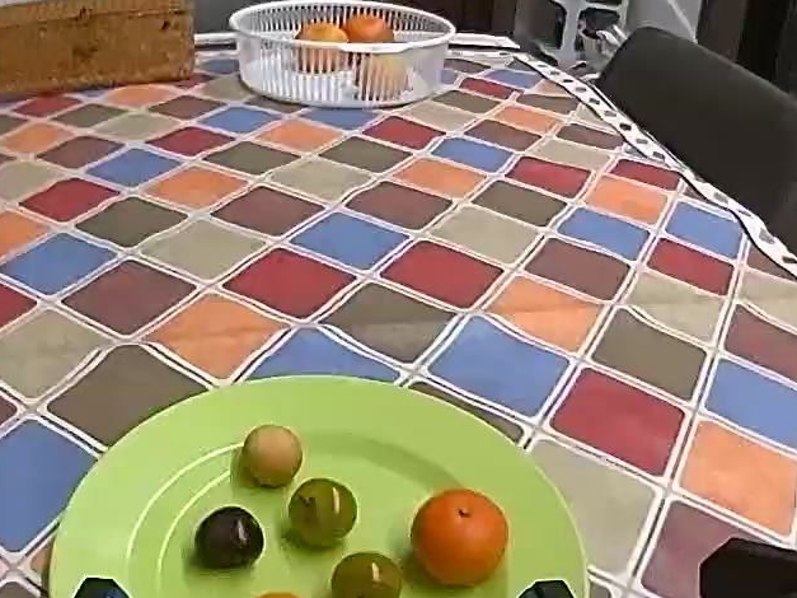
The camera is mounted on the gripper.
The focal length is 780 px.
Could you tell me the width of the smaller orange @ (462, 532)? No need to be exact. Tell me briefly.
4cm

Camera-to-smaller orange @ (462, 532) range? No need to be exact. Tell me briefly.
Approximately 30cm.

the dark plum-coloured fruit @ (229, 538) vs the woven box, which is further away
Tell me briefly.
Probably the woven box.

